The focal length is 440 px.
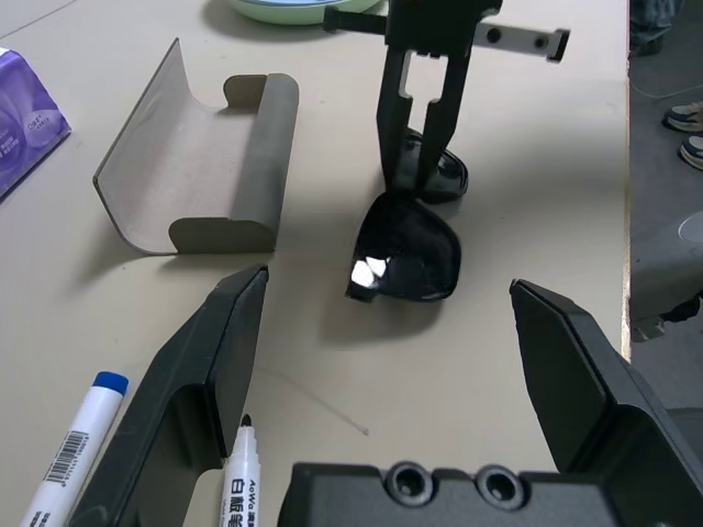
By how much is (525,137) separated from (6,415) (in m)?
0.342

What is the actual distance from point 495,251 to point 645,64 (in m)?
2.103

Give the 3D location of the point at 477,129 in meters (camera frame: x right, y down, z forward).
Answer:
(0.092, -0.101, 0.316)

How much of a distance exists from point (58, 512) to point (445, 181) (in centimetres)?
24.3

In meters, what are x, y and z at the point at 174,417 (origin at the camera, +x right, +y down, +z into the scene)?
(-0.032, 0.027, 0.077)

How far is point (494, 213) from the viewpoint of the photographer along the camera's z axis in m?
0.262

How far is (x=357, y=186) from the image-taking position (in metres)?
0.281

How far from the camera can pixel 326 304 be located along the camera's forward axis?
0.224 metres

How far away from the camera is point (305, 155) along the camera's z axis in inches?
11.93

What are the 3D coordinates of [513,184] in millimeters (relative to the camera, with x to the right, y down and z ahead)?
(104, -53, 278)

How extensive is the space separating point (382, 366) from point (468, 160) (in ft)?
0.537

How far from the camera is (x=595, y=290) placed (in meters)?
0.225

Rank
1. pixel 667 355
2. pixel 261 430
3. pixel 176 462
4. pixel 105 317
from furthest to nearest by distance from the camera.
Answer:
pixel 667 355 > pixel 105 317 > pixel 261 430 > pixel 176 462

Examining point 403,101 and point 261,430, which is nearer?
point 261,430

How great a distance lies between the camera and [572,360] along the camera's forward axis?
0.090m

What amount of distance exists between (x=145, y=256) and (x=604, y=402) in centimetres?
24.1

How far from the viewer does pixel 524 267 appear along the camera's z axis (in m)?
0.236

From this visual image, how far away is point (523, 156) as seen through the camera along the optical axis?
29.4 cm

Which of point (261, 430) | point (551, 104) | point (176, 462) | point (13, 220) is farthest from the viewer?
point (551, 104)

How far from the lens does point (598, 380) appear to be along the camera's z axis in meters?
0.082

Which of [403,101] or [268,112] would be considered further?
[268,112]

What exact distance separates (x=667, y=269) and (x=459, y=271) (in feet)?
1.020

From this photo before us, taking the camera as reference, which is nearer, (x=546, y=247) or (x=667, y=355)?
(x=546, y=247)
